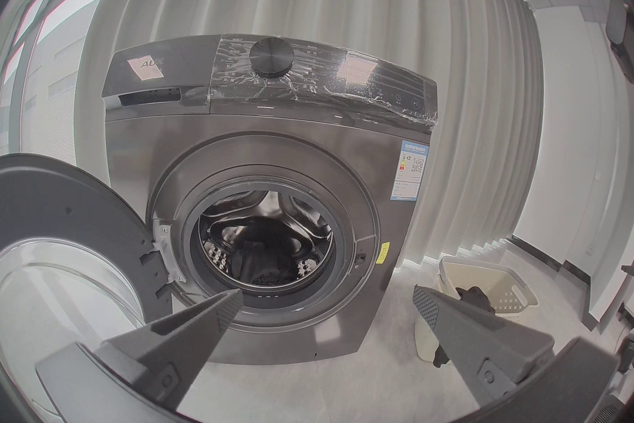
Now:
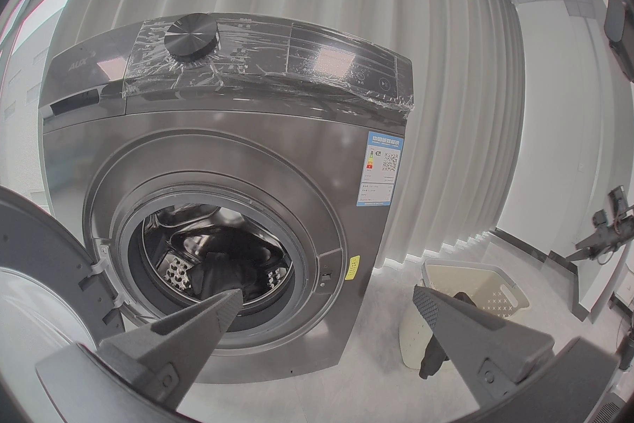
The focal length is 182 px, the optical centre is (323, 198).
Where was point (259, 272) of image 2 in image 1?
[292, 261]
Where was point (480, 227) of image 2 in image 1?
[497, 233]
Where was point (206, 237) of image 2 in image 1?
[242, 228]
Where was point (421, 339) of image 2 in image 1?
hidden
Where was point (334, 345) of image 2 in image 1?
[357, 330]
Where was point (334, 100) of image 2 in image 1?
[378, 115]
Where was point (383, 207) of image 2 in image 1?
[411, 202]
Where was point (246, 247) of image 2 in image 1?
[279, 238]
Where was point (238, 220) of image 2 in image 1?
[275, 212]
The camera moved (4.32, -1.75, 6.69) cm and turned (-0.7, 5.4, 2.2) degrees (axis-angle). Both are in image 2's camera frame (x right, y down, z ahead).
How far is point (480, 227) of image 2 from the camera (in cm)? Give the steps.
Same point in image 1: (497, 233)
Lens distortion: too large to triangulate
Depth by eye ≈ 144.6 cm
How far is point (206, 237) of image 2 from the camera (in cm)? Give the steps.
Same point in image 1: (242, 228)
Lens distortion: too large to triangulate
Depth by eye ≈ 51.8 cm
